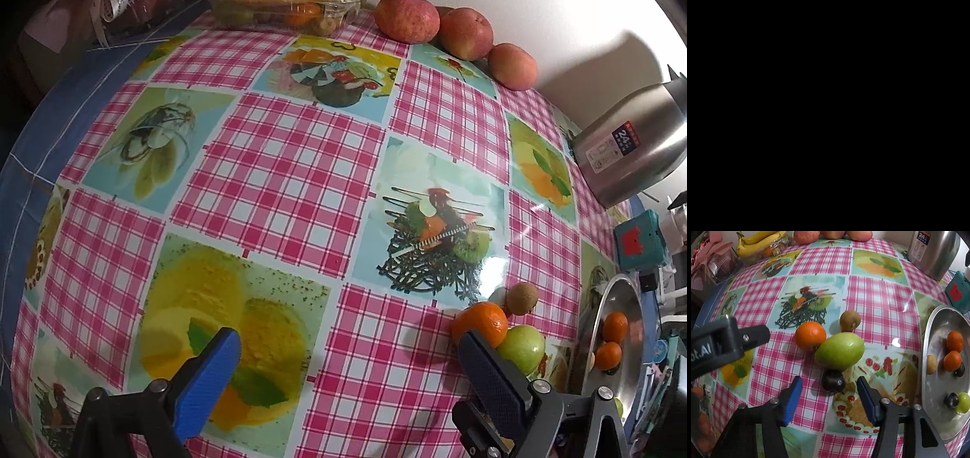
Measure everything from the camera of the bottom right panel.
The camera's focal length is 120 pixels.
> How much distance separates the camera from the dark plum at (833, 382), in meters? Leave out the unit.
0.115
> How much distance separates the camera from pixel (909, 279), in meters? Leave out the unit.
0.170
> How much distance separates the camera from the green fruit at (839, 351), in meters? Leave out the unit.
0.109
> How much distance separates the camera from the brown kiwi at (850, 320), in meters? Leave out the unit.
0.130
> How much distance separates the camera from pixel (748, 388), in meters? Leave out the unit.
0.140
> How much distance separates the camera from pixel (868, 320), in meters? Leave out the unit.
0.152
